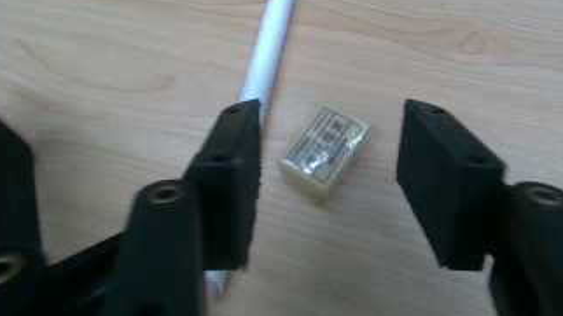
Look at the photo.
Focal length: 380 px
What's the grasp width for the printed wrapper? (Unit: centimetres) Digits only.
2.2
Tell me how long the printed wrapper is, end to end. (Unit: centimetres) Digits only.
3.3
Measure the straight-line distance from the printed wrapper at (324, 149) to the white plastic pen at (264, 54). (Unit: centimetres) Digits only.
5.4
